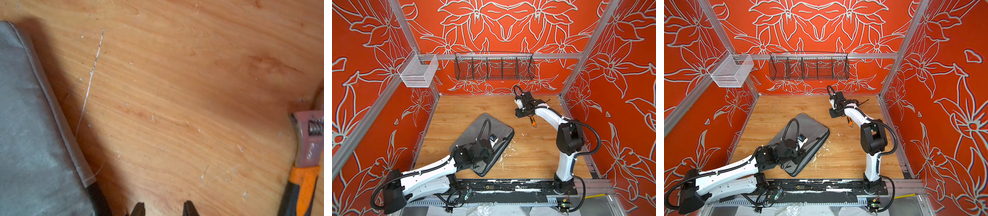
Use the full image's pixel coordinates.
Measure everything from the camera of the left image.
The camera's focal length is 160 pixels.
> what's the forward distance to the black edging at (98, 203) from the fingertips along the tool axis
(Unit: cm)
6.2 cm
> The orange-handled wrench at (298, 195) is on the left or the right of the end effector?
right
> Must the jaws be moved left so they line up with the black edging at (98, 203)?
yes
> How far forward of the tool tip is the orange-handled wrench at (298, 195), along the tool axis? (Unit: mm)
59 mm
